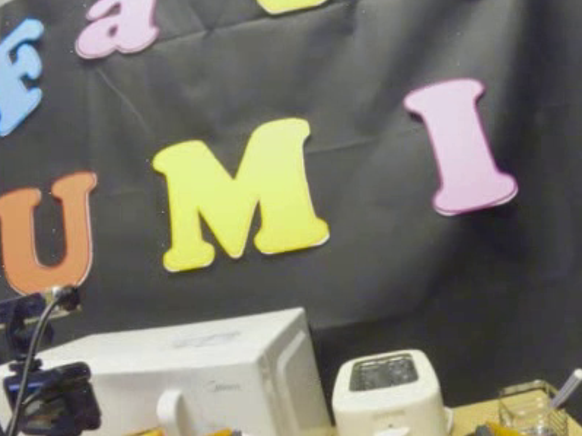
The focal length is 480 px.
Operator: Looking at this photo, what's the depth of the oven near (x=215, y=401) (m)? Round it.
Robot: 0.45m or so.
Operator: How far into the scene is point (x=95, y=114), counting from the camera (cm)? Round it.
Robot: Its depth is about 104cm.
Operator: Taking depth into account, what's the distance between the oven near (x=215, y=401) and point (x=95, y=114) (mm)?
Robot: About 872mm, straight-line.
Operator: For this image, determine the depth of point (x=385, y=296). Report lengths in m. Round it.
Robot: Roughly 0.86m.
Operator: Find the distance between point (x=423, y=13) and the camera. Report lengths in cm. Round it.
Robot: Close to 91cm.
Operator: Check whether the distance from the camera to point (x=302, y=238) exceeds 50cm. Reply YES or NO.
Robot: YES.
